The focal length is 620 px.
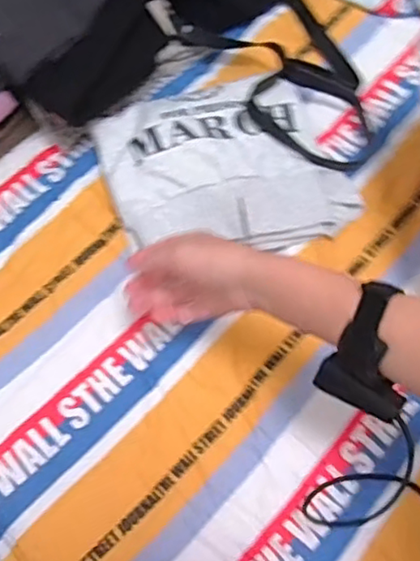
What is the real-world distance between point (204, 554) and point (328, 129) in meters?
0.52

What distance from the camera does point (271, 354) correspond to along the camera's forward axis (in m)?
0.68

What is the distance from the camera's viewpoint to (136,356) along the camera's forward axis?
0.68 metres

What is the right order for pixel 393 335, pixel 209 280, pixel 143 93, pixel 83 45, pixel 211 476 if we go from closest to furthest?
1. pixel 393 335
2. pixel 209 280
3. pixel 211 476
4. pixel 83 45
5. pixel 143 93

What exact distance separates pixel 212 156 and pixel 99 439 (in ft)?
1.10

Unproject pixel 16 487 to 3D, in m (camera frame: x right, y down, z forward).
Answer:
(-0.193, 0.207, 0.620)

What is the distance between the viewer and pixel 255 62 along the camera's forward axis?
0.82m

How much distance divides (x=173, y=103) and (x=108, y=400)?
14.11 inches

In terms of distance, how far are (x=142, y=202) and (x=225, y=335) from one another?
0.18 meters

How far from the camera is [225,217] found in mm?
709

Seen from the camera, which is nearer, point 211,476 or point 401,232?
point 211,476

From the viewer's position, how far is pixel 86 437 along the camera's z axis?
642 mm

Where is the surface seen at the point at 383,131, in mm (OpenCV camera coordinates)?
(219, -187, 781)

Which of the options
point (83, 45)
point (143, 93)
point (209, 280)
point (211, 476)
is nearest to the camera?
point (209, 280)

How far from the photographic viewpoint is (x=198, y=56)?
829mm

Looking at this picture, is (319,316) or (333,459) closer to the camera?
(319,316)

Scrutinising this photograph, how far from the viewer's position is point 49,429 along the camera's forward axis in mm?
638

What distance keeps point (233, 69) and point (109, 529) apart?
22.94 inches

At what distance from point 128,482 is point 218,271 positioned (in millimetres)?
263

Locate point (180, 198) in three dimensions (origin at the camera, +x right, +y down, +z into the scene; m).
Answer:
(-0.033, -0.092, 0.704)

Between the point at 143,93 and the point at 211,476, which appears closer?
the point at 211,476

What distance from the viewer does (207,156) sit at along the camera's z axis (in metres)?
0.71

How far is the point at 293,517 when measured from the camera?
0.60 meters
